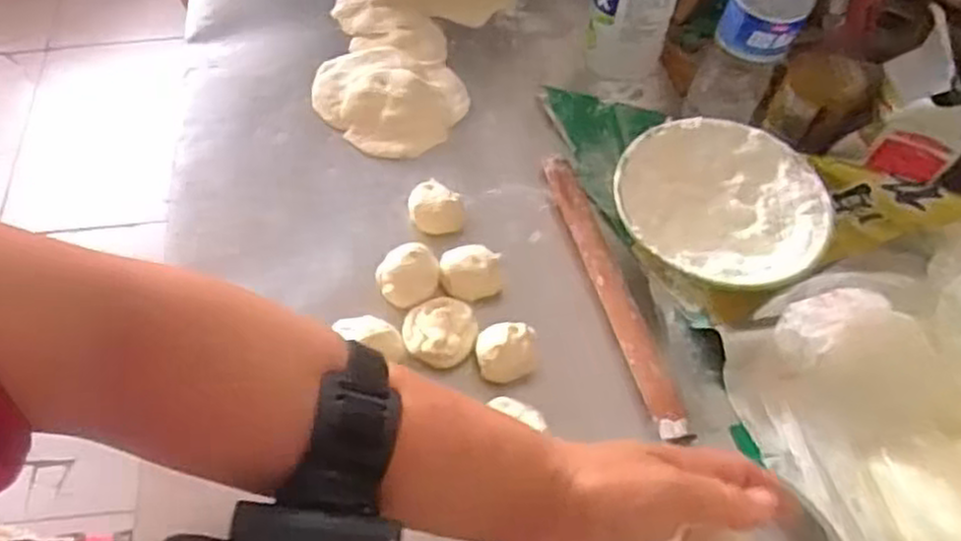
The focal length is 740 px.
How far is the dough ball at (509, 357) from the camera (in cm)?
60.5
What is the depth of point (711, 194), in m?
0.62
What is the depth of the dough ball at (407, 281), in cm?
64.8
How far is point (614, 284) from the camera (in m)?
0.63
